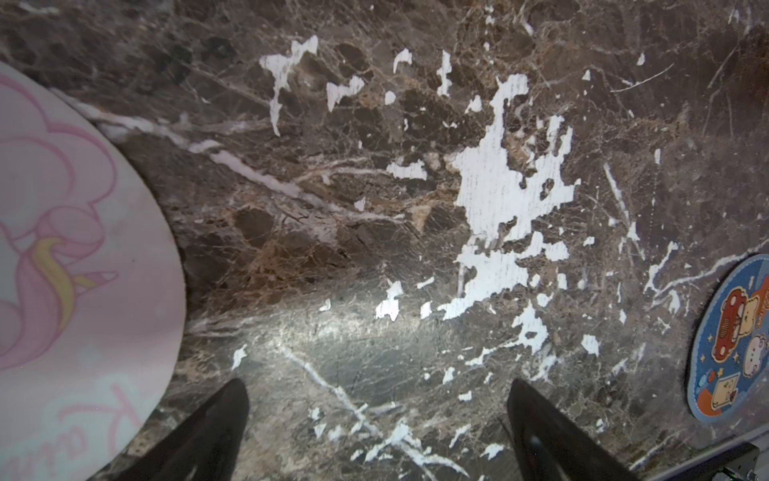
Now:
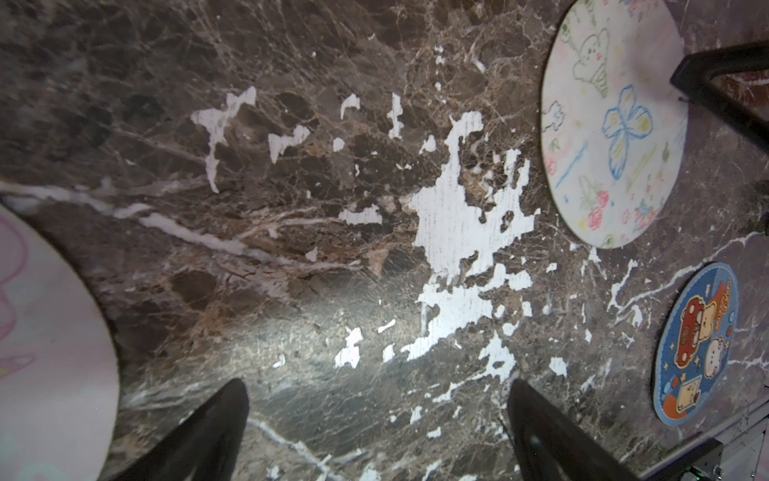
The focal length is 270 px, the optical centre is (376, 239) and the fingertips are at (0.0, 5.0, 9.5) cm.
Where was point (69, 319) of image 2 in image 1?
[147, 242]
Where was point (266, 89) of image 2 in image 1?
[327, 39]
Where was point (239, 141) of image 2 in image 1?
[301, 87]
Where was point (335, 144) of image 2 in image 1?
[386, 97]
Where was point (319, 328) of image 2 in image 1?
[363, 277]
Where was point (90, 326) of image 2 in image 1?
[164, 251]
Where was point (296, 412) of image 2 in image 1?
[338, 357]
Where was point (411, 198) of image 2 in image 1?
[455, 157]
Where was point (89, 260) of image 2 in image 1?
[165, 189]
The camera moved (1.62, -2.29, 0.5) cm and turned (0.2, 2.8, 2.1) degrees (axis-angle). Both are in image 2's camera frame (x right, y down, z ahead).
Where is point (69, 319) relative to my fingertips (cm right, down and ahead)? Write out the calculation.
Same point in image 1: (147, 242)
Lens distortion: small
Without the rotation = (147, 242) rotated by (-0.2, -2.8, -2.1) degrees = (124, 252)
Shift in y = 252 - 319 = -67 px
Pixels from centre = 252 - 239 = 13 px
Depth = (focal length × move down - pixels from centre × move ahead) / shift = (270 × (-2.29) - 13 × 0.5) / (-67) = (-618.3 - 6.5) / (-67) = -624.8 / (-67) = 9.3 cm
Right of the camera ≈ -10.6 cm
Down from the camera ≈ 2.6 cm
Offset = (right, down, depth) - fingertips = (-10.6, 2.6, 9.3) - (0.0, 5.0, 9.5) = (-10.6, -2.4, -0.2) cm
Would closing now pinch that exact spot? no
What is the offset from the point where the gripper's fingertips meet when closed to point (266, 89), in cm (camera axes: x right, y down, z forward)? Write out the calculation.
Same point in image 1: (327, 39)
Lens distortion: small, but non-square pixels can throw off triangulation
Depth by eye ≈ 11.6 cm
Right of the camera ≈ -4.8 cm
Down from the camera ≈ -6.1 cm
Offset = (right, down, depth) - fingertips = (-4.8, -6.1, 11.6) - (0.0, 5.0, 9.5) = (-4.8, -11.1, 2.1) cm
Would closing now pinch that exact spot? no
